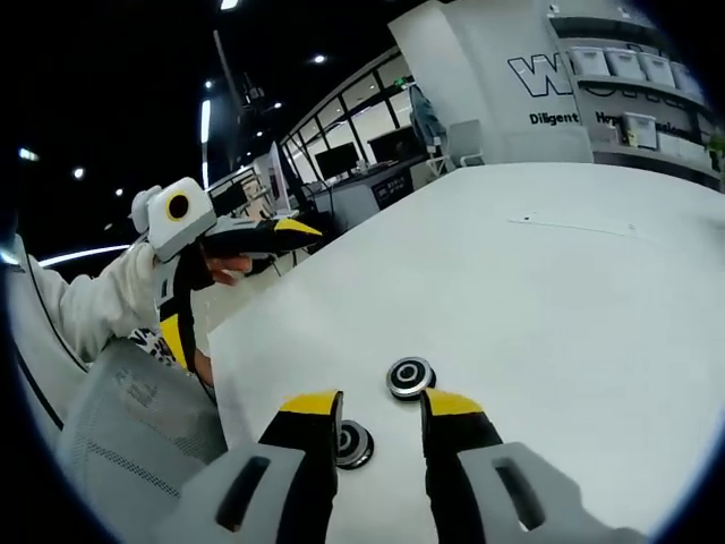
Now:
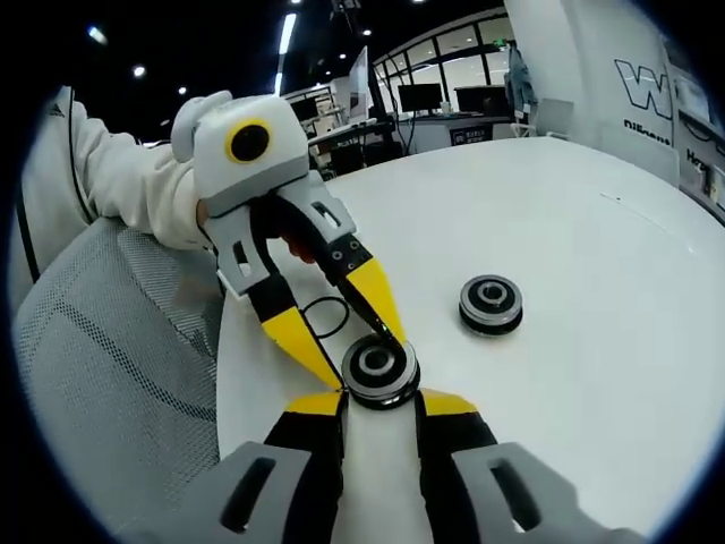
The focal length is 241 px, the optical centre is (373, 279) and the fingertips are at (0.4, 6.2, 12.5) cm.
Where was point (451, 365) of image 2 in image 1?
[391, 428]
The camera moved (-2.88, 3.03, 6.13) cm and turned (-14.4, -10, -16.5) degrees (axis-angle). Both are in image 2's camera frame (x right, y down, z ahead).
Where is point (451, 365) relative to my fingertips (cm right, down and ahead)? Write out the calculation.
Same point in image 1: (391, 428)
Lens distortion: too large to triangulate
Depth ≈ 13.1 cm
Right of the camera ≈ 4.6 cm
Down from the camera ≈ 5.1 cm
Offset = (right, down, depth) - fingertips = (4.6, 5.1, 13.1) - (0.4, 6.2, 12.5) = (4.2, -1.1, 0.6) cm
Would the fingertips close on that exact spot? maybe
